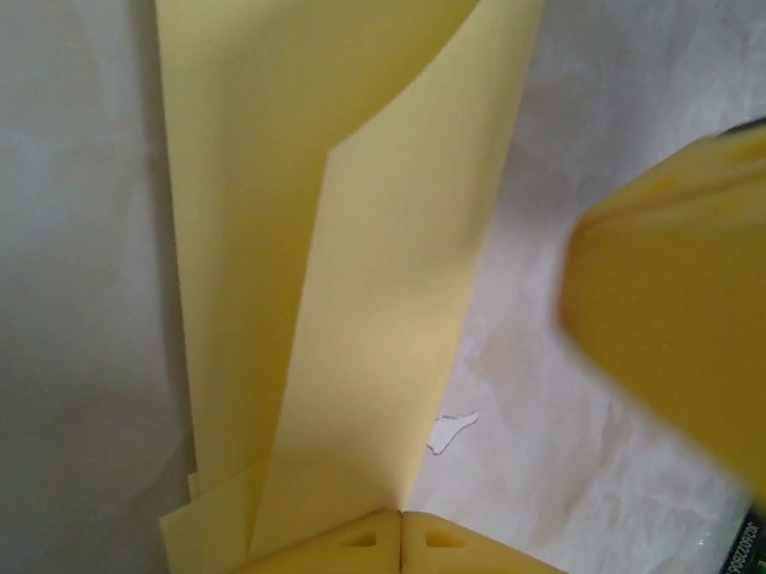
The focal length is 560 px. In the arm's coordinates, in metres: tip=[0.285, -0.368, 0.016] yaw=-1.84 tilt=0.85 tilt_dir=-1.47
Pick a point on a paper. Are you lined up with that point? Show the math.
Paper: at (339, 121)
Spot straight below the gripper: (383, 533)
Gap right in the picture ≈ -0.014 m
Gap up in the picture ≈ 0.066 m
Picture right, in the arm's axes = (cos(yaw), sin(yaw)) = (cos(-1.84), sin(-1.84)) = (-0.266, -0.964)
Picture up, in the arm's axes = (-sin(yaw), cos(yaw)) = (0.964, -0.266)
Move = gap right × picture right + gap up × picture up = -0.014 × (-0.266, -0.964) + 0.066 × (0.964, -0.266) = (0.067, -0.004) m
Goal = tip + move = (0.285, -0.368) + (0.067, -0.004) = (0.352, -0.372) m
Length of the move = √(0.067² + (-0.004)²) = 0.067 m
Lined up (within 0.02 m)? 0.067 ≥ 0.02, so no
